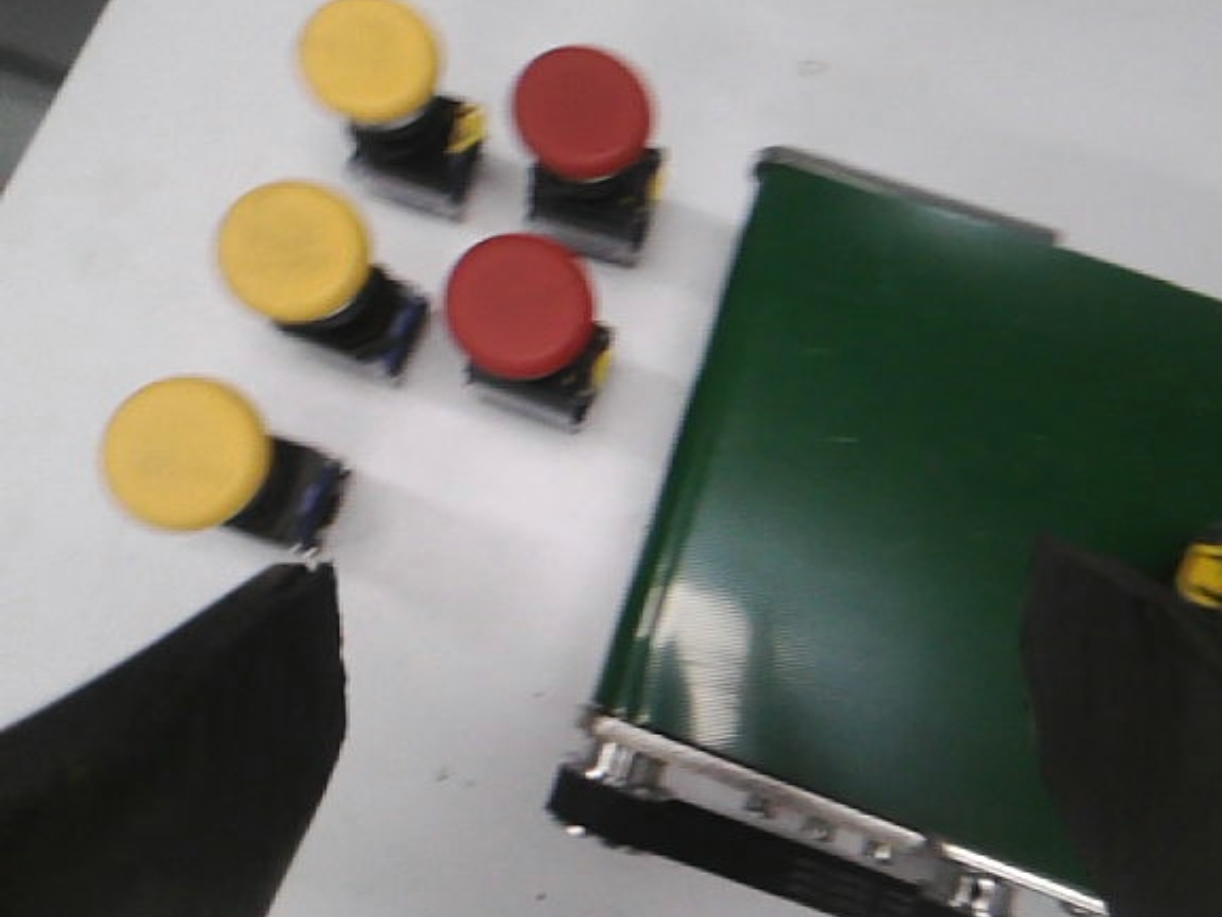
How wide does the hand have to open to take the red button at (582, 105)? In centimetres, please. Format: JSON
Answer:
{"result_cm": 3.5}
